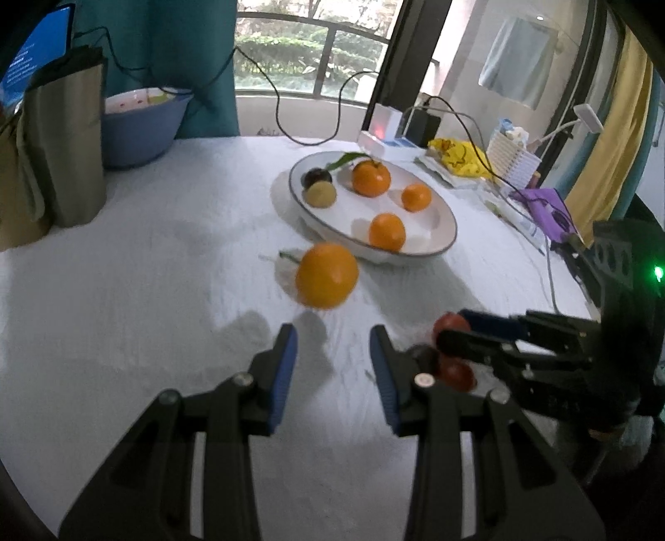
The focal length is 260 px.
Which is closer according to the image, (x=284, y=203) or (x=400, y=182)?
(x=284, y=203)

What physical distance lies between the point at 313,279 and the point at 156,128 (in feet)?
0.830

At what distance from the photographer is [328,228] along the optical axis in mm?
186

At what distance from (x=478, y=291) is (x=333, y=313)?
15.6 cm

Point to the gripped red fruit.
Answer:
(450, 325)

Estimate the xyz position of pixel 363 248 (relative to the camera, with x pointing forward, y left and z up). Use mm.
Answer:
(185, -24, 14)

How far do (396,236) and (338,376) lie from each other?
4.63 inches

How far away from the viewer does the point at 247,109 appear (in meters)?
1.445

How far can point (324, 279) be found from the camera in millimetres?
148

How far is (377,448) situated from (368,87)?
2238 mm

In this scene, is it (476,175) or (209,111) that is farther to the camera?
(476,175)

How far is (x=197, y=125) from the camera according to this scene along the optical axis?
29.0cm

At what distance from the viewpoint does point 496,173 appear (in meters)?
0.437

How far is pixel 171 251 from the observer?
0.170 metres

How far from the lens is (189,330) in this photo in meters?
0.136

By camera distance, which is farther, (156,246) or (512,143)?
(512,143)

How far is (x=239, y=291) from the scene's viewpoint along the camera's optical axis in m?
0.165

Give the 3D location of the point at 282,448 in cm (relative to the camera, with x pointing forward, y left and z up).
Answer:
(10.7, 2.5, -9.4)
